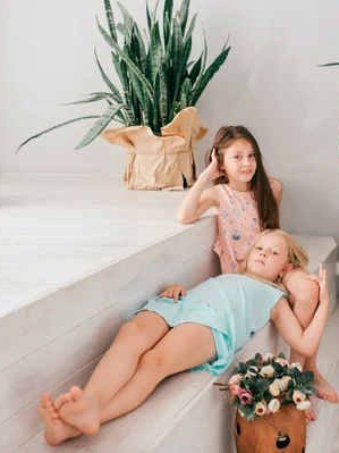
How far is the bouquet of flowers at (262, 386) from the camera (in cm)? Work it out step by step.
Edge pixels: (220, 384), (314, 384)
Actual span ~ 25.2 cm
Span in pixels = 314 - 220 = 94 px
Focal length ~ 650 px
Depth = focal length * actual span / span in pixels = 650 * 25.2 / 94 = 174.3 cm
